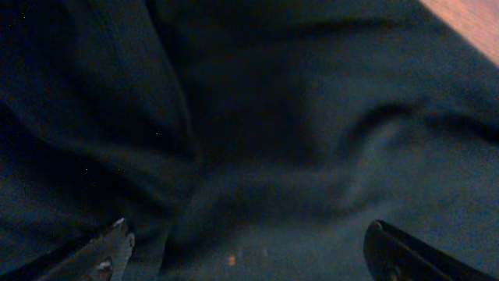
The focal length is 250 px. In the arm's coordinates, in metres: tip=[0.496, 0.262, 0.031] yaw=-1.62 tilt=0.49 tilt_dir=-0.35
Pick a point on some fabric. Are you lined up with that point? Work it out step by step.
Fabric: pixel (253, 124)
Spot straight below the gripper: (238, 213)
Offset right in the image: about 0.007 m
Offset up in the image: about 0.043 m
Image right, in the arm's axes = (cos(yaw), sin(yaw)) = (cos(-1.62), sin(-1.62)) = (-0.049, -0.999)
Image up, in the arm's axes = (-sin(yaw), cos(yaw)) = (0.999, -0.049)
Move = offset right * image right + offset up * image up = 0.007 * (-0.049, -0.999) + 0.043 * (0.999, -0.049) = (0.043, -0.009) m
Target = tip + move = (0.496, 0.262) + (0.043, -0.009) = (0.539, 0.253) m
Length of the move = sqrt(0.043^2 + (-0.009)^2) = 0.044 m
Lined up (within 0.02 m)? 0.044 >= 0.02, so no
